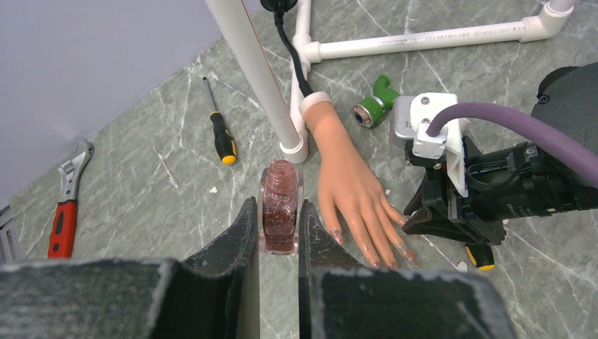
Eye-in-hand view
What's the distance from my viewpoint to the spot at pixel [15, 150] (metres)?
0.519 metres
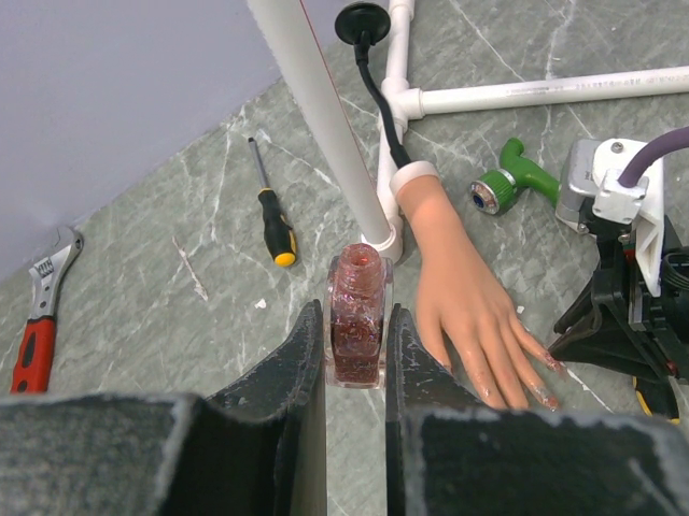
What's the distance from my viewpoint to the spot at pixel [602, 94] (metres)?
0.467 metres
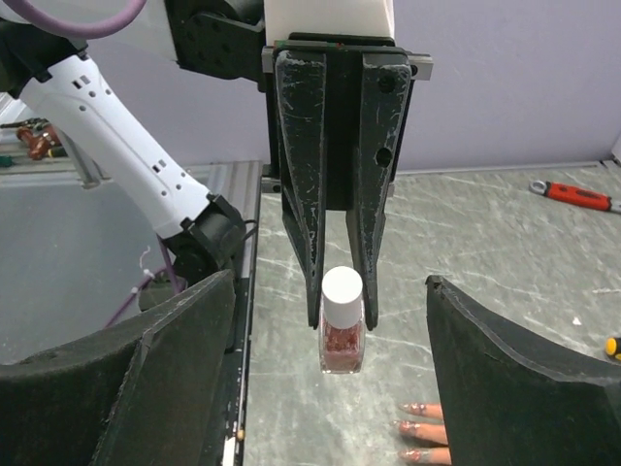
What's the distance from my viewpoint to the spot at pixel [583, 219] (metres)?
0.669 metres
